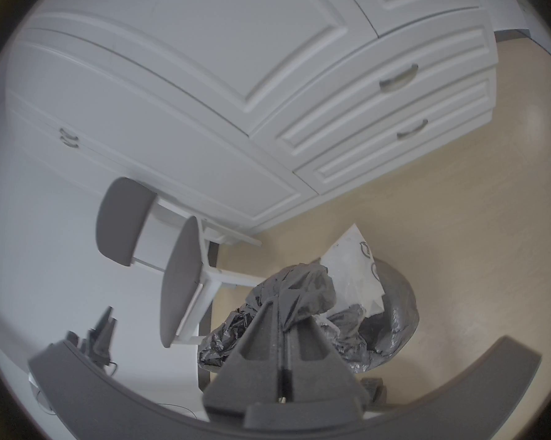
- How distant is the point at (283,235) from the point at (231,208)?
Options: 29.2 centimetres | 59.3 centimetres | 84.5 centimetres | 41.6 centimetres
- 29.2 centimetres
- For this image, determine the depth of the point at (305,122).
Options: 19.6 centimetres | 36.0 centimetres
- 36.0 centimetres
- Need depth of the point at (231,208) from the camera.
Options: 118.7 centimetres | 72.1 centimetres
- 72.1 centimetres
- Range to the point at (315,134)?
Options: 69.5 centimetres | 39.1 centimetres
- 39.1 centimetres
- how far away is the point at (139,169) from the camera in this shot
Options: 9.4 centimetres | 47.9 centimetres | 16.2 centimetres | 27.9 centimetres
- 47.9 centimetres
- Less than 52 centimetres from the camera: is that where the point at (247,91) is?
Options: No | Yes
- Yes
